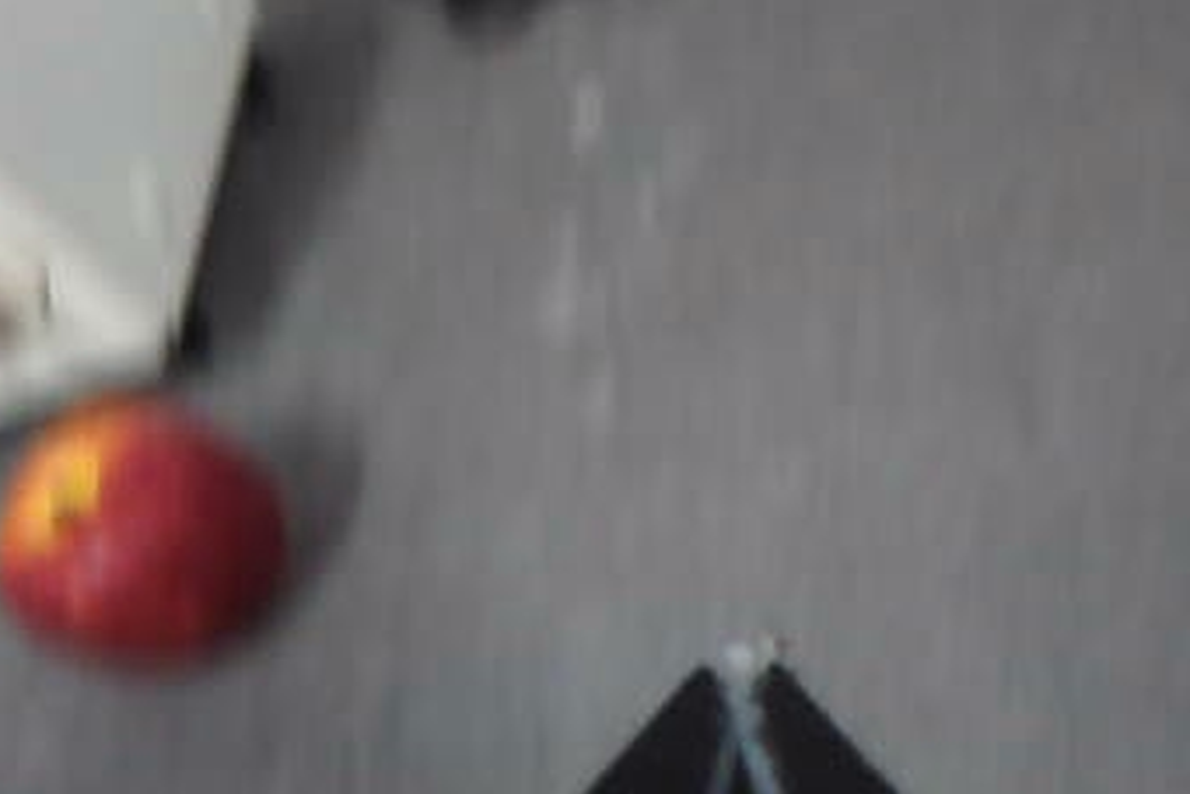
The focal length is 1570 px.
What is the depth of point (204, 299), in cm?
56.7
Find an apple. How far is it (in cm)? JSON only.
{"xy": [138, 526], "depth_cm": 42.1}
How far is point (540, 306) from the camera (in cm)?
50.5
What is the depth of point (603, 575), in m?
0.431
